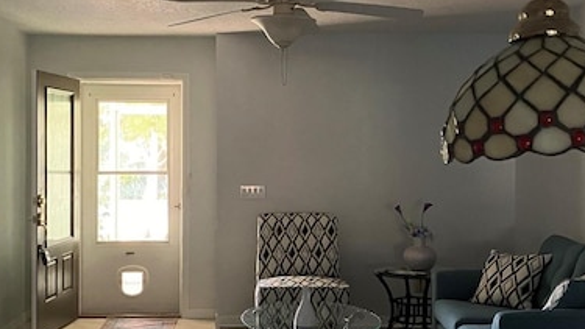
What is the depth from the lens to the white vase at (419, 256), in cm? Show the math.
Opposite edges: (402, 255), (436, 255)
True span parallel to the image plane ~ 26.3 cm
Span in the image = 436 - 402 = 34 px
Focal length ~ 740 px
Depth = focal length * true span / span in the image = 740 * 26.3 / 34 = 572.4 cm
